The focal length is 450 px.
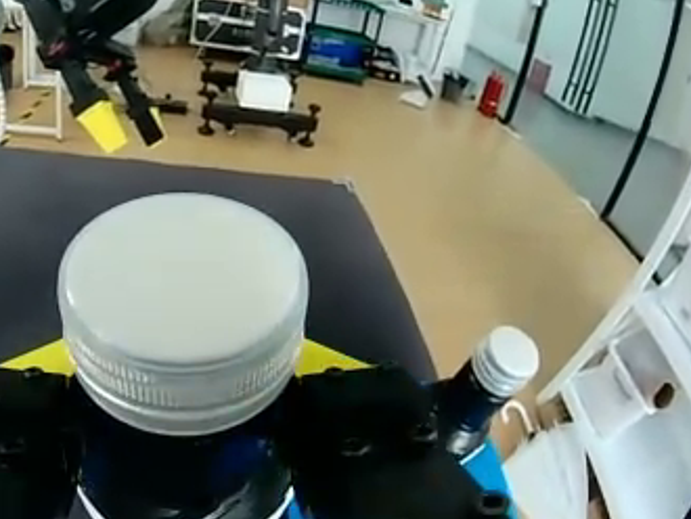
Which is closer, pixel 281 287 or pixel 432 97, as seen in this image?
pixel 281 287

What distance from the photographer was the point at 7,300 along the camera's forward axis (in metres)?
0.354

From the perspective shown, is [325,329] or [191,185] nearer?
[325,329]

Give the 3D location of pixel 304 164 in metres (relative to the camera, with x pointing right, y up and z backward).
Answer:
(-0.222, 0.526, -2.416)

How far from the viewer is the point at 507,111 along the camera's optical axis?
413.9cm

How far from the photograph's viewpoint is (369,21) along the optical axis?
3880 mm

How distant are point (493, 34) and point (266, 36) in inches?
121.15

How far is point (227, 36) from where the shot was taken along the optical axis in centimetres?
310.8

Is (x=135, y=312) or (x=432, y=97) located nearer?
(x=135, y=312)

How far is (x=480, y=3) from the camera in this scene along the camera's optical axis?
167.62 inches

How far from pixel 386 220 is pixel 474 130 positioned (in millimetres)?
1974

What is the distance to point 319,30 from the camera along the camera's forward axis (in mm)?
3587

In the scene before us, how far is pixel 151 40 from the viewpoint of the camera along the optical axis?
327.1 cm

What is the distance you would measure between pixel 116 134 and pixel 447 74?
4.463 meters

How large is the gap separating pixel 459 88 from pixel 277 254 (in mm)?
4537

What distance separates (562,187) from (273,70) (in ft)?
8.319

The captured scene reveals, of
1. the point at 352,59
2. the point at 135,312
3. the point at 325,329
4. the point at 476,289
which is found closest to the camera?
the point at 135,312

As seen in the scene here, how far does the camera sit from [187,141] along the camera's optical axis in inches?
87.74

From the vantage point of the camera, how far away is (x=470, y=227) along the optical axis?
2.433 m

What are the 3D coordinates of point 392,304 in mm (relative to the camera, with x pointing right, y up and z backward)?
(61, -57, -559)

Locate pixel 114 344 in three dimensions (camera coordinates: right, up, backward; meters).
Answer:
(-0.034, -0.014, -0.060)

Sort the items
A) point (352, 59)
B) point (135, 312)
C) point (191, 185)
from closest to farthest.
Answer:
point (135, 312)
point (191, 185)
point (352, 59)

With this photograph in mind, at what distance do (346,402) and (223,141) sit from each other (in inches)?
96.40
